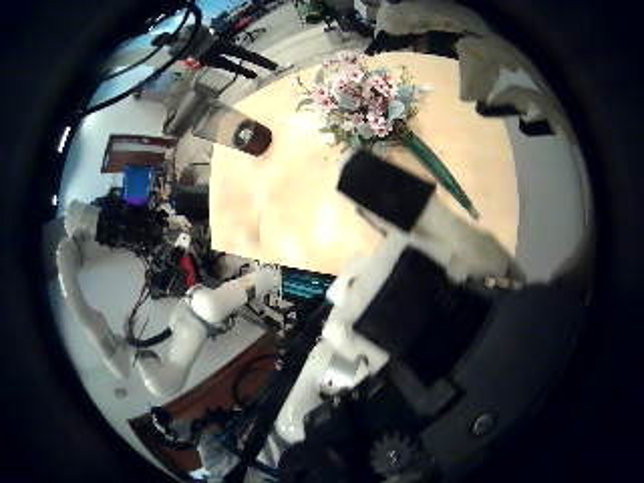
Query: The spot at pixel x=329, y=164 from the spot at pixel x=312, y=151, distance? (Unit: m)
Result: 0.069 m
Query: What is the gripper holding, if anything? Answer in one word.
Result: Nothing
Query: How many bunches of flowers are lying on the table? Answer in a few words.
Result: One bunch
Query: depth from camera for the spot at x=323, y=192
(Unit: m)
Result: Its depth is about 0.425 m.
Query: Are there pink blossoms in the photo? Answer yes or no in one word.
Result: Yes
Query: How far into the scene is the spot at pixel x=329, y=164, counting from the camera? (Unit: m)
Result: 0.405 m from the camera.
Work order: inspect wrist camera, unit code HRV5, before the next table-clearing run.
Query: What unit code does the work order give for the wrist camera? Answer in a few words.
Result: HRV5
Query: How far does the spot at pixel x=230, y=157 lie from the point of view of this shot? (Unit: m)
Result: Close to 0.578 m.
